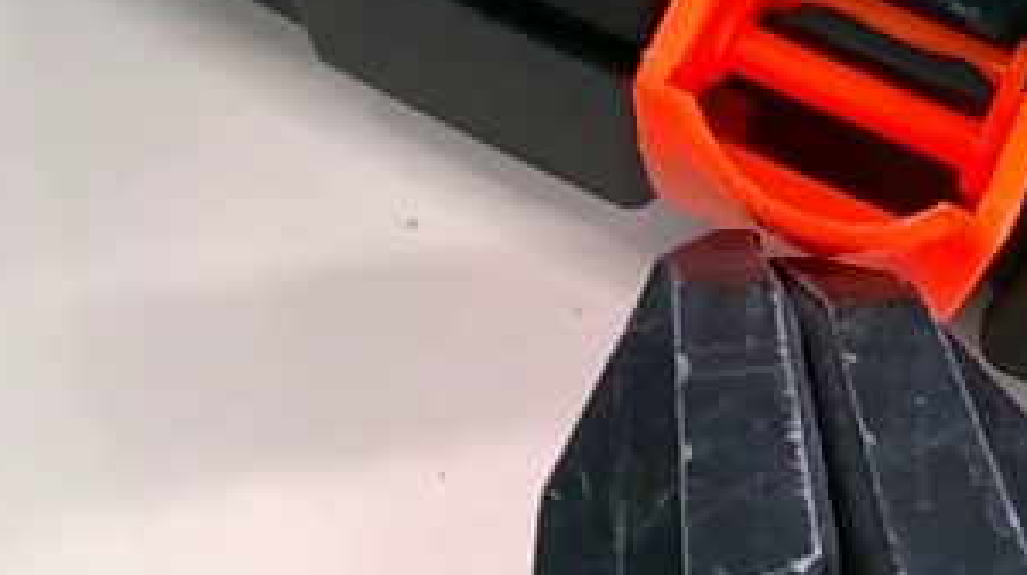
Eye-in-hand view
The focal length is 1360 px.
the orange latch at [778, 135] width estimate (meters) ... 0.02
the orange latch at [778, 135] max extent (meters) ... 0.03
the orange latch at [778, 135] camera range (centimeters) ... 10
